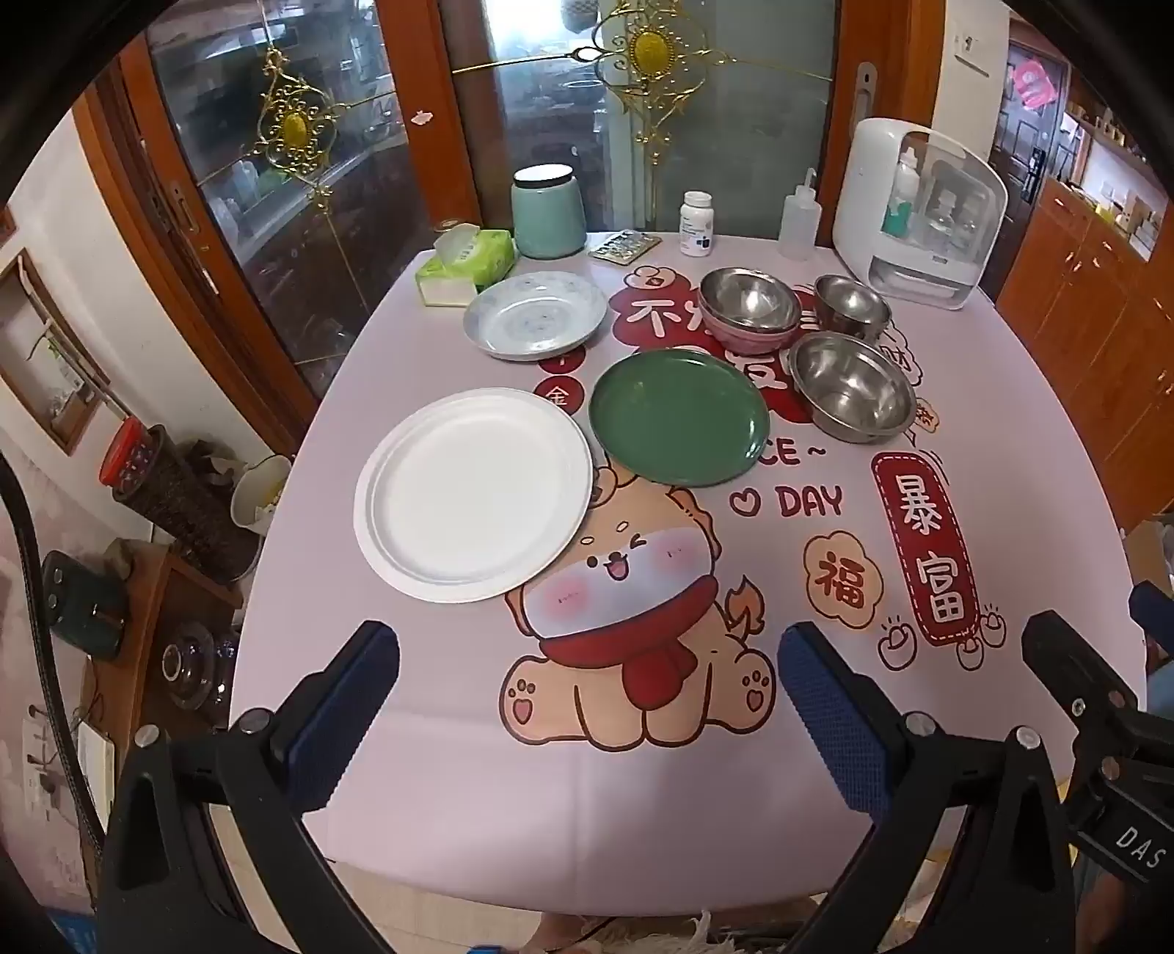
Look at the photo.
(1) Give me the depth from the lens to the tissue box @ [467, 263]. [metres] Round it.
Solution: 0.55 metres
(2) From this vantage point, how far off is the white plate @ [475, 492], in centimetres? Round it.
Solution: 41 centimetres
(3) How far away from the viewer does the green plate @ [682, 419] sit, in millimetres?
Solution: 436 millimetres
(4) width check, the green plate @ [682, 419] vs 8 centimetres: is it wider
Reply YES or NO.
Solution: YES
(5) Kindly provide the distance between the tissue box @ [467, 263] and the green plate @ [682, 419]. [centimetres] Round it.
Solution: 37 centimetres
